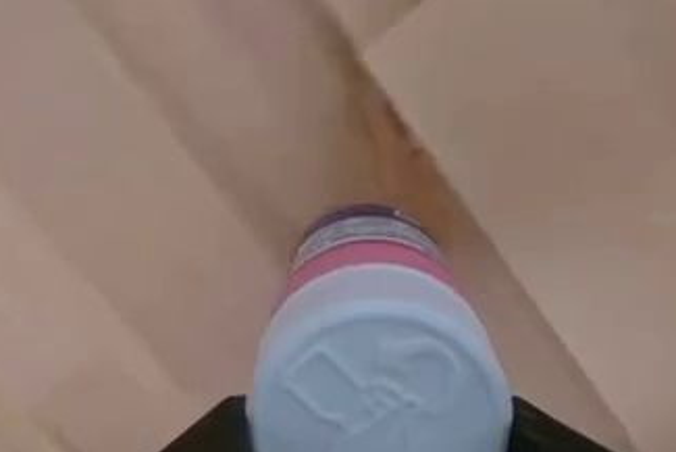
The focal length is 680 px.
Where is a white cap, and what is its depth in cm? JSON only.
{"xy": [377, 409], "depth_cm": 8.9}
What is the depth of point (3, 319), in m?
0.186
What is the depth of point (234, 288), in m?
0.171
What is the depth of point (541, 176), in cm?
14.9
